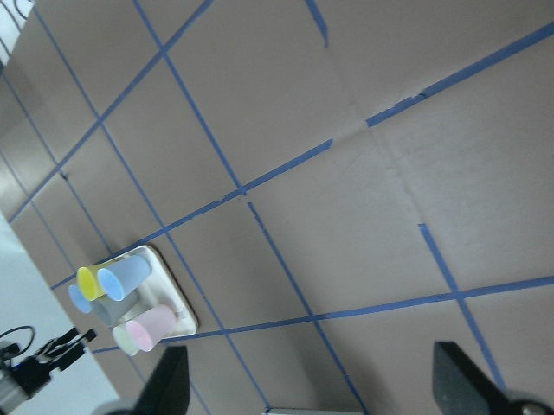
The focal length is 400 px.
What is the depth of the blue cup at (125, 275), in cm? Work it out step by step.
True span ≈ 6.8 cm
Opposite edges: (114, 262), (135, 287)
Span in pixels = √((135 - 114)² + (287 - 262)²) = 33 px
Distance from the camera = focal length · true span / span in pixels = 400 · 6.8 / 33 = 82.4 cm
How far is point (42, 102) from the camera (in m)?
0.855
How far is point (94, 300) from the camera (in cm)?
91.4
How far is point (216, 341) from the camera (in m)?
0.845
